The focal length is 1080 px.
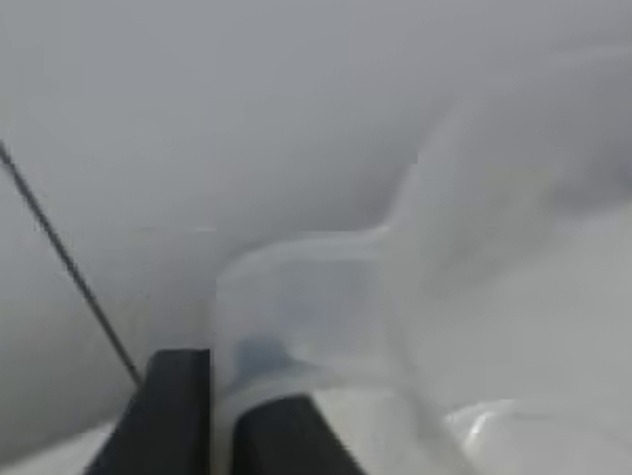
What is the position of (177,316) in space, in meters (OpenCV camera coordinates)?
(-0.071, 0.040, 0.546)

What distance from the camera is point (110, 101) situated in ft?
1.454

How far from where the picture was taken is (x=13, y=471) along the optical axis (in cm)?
43.7

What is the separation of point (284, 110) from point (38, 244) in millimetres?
128

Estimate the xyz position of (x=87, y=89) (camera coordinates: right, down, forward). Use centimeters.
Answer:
(-9.5, -6.1, 43.5)

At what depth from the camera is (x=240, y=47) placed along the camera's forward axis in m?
0.448

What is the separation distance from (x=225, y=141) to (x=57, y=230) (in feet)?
0.284

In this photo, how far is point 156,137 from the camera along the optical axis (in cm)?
46.5

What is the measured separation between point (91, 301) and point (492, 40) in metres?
0.227

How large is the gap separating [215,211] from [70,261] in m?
0.072

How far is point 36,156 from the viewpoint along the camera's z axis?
44.8 cm

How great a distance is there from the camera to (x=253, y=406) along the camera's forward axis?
103mm

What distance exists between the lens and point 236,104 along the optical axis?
46.8 centimetres

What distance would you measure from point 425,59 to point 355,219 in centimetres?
9.3

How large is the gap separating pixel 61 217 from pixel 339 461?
1.317 feet

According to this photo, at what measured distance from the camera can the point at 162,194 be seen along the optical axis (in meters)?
0.489

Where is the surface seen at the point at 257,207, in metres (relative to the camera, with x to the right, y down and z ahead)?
(-0.029, -0.015, 0.514)

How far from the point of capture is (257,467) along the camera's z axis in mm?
92
